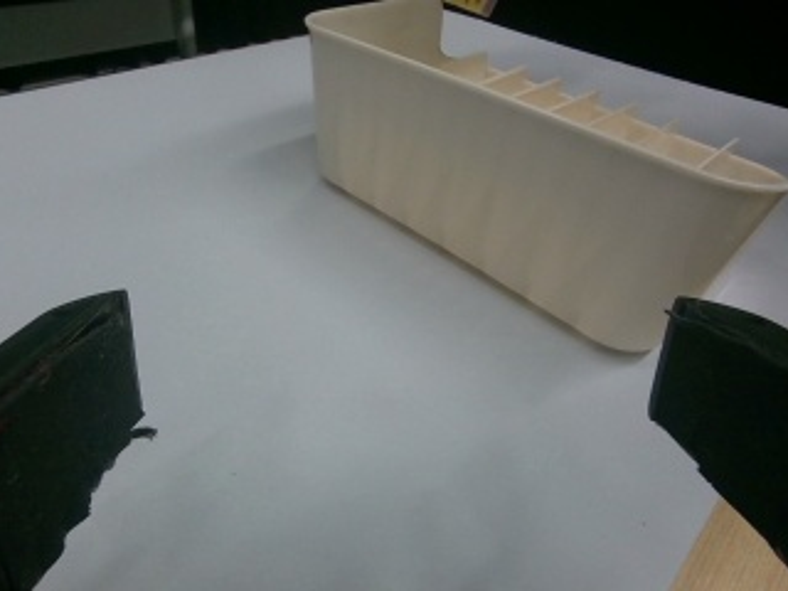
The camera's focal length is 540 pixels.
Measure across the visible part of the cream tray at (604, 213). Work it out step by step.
Physical size ≈ 20.7 cm
Opposite edges: (319, 117), (747, 236)
Apparent size = sqrt((747 - 319)^2 + (236 - 117)^2) = 444 px
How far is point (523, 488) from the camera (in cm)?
18.5
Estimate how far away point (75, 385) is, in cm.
7.3
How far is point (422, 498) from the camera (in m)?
0.180
